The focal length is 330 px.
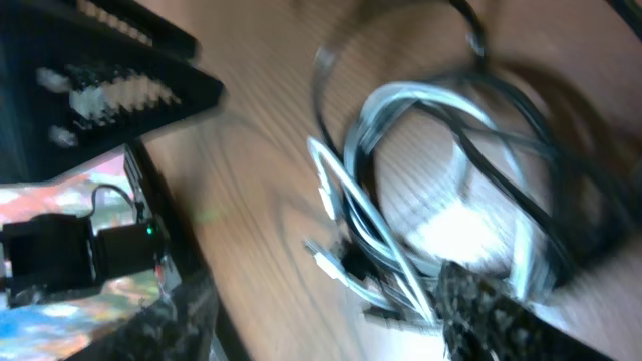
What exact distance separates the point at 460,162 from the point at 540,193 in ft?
0.107

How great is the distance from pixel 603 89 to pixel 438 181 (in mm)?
67

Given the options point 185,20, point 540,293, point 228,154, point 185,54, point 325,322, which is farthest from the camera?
point 185,20

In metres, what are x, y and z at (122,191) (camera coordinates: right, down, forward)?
(-0.275, 0.017, 0.456)

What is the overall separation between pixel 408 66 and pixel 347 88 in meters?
0.041

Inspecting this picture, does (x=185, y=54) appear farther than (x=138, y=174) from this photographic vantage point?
No

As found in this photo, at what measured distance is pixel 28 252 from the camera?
1.024 feet

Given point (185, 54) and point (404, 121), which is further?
point (185, 54)

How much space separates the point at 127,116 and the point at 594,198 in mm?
176

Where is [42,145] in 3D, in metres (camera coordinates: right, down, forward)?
(-0.096, -0.012, 0.113)

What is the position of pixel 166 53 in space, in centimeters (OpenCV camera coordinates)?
(-6.0, -4.9, 12.7)

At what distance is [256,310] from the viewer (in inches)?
11.68

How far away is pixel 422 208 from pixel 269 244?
0.147m

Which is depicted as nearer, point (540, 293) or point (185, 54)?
point (540, 293)

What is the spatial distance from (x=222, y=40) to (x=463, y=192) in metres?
0.252

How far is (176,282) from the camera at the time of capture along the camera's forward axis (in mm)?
364

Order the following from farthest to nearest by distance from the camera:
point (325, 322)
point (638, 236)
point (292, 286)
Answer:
point (292, 286), point (325, 322), point (638, 236)

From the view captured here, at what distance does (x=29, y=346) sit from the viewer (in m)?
1.180

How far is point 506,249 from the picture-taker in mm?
134

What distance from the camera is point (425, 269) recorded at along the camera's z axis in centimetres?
16.0

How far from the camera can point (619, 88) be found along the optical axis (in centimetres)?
10.4

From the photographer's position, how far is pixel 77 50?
104mm

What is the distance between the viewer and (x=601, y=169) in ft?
0.359
